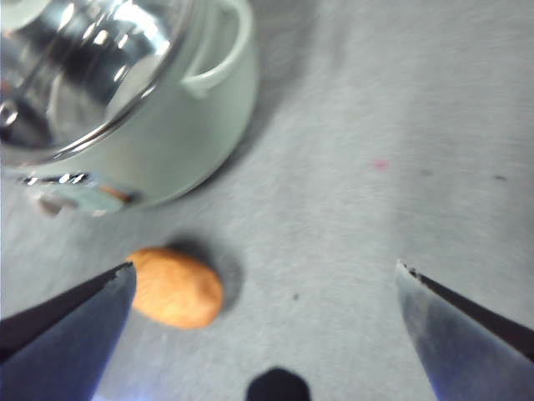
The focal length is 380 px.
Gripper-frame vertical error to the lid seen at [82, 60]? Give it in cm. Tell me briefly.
Move 6.5 cm up.
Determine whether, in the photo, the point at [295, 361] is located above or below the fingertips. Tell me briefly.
In the photo, the point at [295, 361] is below the fingertips.
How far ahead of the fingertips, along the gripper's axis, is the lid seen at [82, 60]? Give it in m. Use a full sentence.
The lid seen at [82, 60] lies ahead of the gripper tips, along the gripper axis, by 0.296 m.
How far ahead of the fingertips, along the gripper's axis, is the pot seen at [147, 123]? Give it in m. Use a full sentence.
The pot seen at [147, 123] lies ahead of the gripper tips, along the gripper axis, by 0.139 m.
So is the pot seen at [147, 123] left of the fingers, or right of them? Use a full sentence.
The side of the gripper that the pot seen at [147, 123] is on is the left.
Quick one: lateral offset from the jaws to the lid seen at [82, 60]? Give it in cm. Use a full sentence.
The lateral shift required before the jaws line up with the lid seen at [82, 60] is 19.5 cm left.
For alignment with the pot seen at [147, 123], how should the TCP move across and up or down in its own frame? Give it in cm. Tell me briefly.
Go 8.4 cm left and 2.9 cm up.
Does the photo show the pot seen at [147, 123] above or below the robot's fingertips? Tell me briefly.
The pot seen at [147, 123] appears above the robot's fingertips in the photo.
